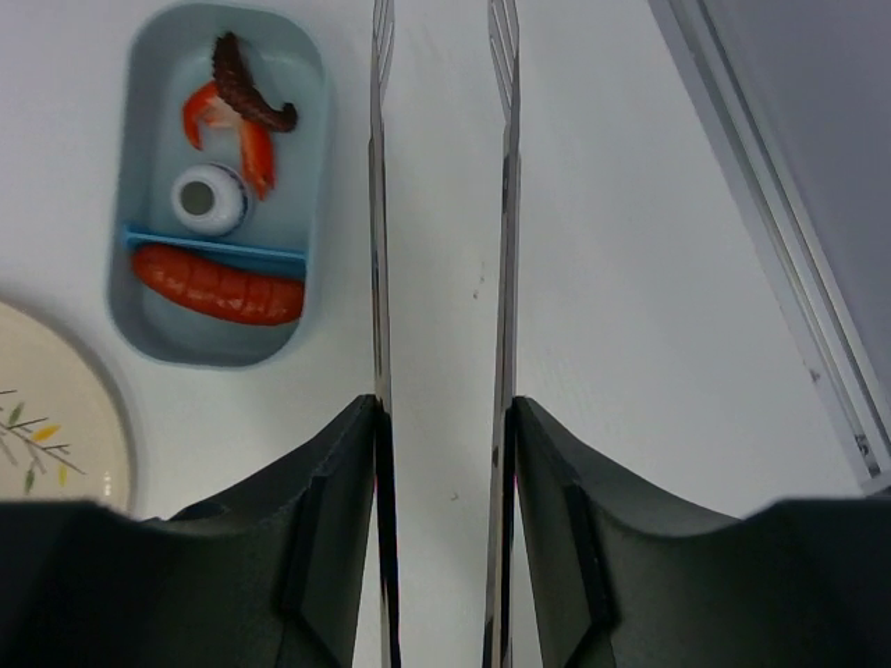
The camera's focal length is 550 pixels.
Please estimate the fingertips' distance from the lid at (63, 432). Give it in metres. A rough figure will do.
~0.26 m.
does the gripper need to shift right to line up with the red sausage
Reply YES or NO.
NO.
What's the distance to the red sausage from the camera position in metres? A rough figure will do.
~0.28 m.
